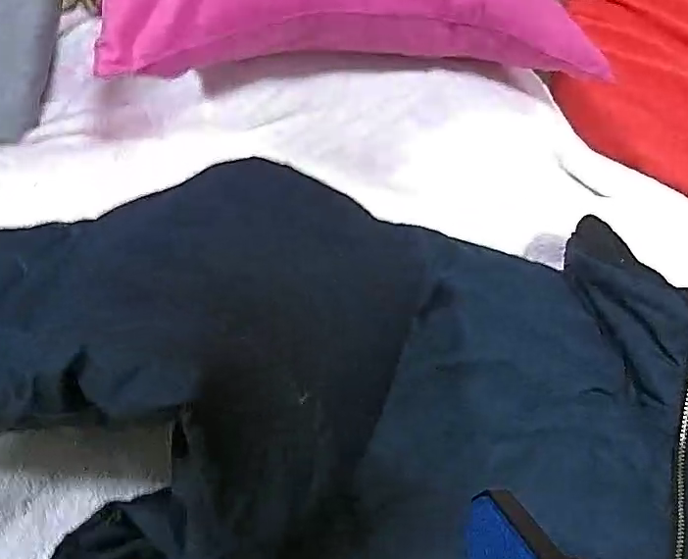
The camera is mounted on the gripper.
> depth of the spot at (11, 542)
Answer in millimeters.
177 millimeters.
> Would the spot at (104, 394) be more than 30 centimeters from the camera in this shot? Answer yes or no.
No.
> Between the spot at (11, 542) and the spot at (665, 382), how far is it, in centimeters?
31.6 centimeters.
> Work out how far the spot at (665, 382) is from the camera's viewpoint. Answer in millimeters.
288 millimeters.
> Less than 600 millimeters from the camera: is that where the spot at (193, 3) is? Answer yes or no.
Yes.
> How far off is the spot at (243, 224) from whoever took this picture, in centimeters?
21.3 centimeters.
